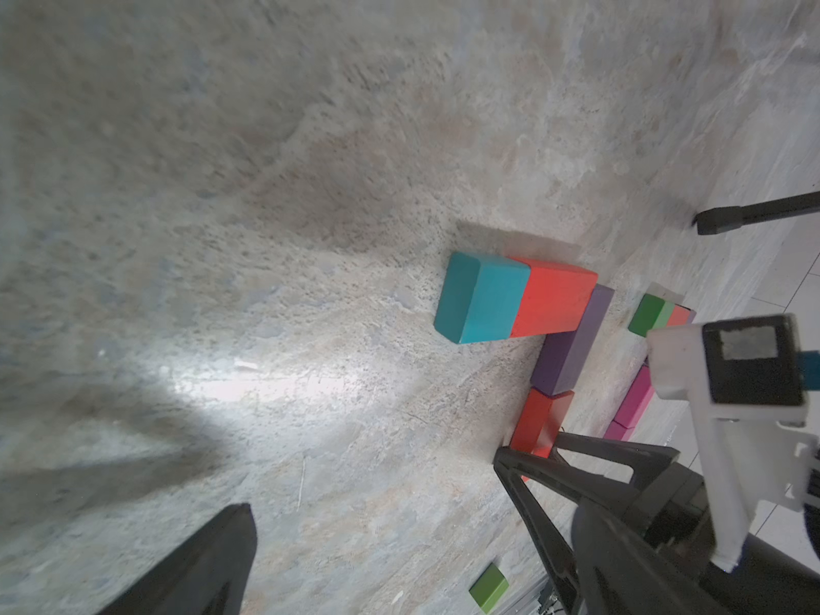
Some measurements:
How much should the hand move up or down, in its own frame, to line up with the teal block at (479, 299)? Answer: About 0.040 meters up.
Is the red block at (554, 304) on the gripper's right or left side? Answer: Right!
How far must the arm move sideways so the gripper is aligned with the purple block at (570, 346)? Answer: About 0.082 meters right.
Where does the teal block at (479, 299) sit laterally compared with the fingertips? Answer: 0.022 meters right, more or less.
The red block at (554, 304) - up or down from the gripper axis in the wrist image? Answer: That's a move up.
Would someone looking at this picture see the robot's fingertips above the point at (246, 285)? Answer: No.
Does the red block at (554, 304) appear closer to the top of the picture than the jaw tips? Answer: Yes.
